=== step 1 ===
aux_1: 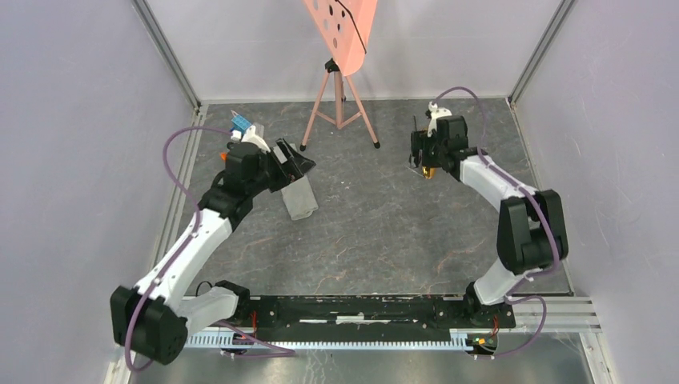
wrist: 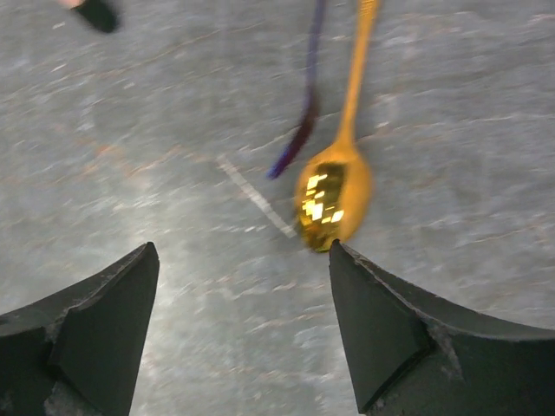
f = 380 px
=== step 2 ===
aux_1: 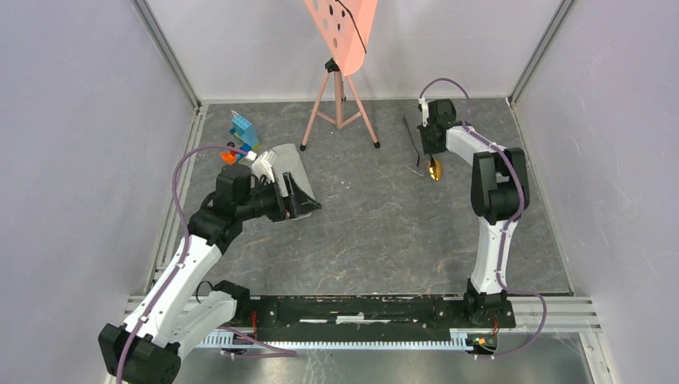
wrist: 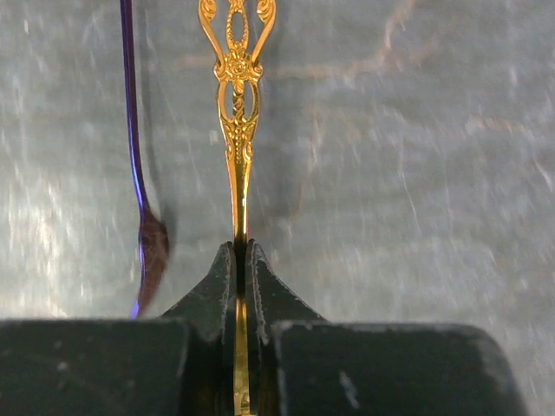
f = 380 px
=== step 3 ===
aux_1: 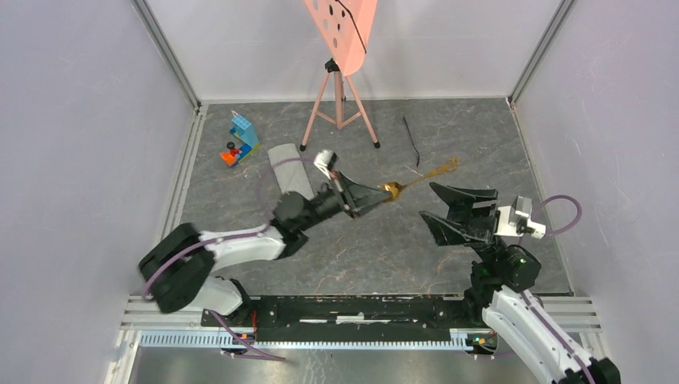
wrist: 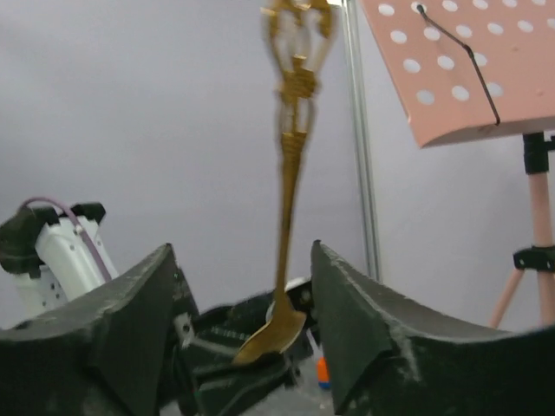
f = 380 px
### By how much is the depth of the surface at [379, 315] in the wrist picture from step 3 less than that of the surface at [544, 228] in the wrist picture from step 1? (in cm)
15.6 cm

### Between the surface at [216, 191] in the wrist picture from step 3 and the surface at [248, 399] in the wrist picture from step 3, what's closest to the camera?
the surface at [248, 399] in the wrist picture from step 3

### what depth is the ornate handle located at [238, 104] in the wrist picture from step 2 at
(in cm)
approx. 13.2 cm

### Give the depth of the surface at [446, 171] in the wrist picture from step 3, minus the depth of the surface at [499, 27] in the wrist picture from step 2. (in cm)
68.8 cm

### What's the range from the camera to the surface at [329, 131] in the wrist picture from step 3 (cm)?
approx. 102.6 cm

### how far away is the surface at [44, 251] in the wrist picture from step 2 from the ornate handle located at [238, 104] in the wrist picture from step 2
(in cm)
approx. 10.2 cm

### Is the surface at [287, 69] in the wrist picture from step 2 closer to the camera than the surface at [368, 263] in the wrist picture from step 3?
yes

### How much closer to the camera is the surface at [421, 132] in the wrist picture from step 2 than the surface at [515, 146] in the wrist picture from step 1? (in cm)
6.6 cm

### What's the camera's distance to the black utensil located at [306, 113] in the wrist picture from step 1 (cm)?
approx. 23.6 cm

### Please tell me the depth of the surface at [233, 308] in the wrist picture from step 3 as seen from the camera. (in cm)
approx. 28.4 cm

